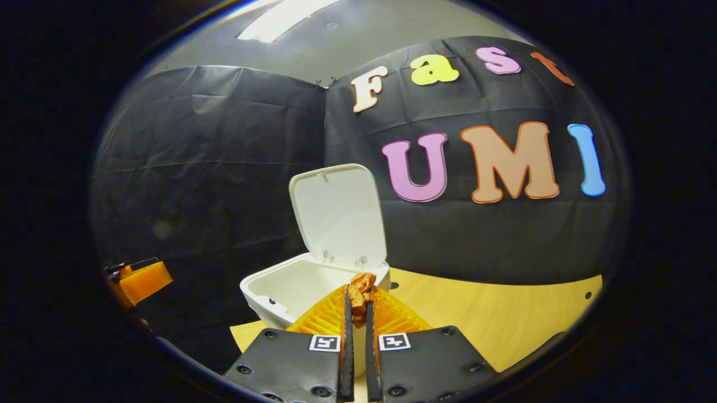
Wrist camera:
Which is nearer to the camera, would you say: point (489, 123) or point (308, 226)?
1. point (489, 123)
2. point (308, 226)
2
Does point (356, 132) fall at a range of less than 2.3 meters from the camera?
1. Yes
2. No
1
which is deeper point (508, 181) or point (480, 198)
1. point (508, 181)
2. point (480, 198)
2
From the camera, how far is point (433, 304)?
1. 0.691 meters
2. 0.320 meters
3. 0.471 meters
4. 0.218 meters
3
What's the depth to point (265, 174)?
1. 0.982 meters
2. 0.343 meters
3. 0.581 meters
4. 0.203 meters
1
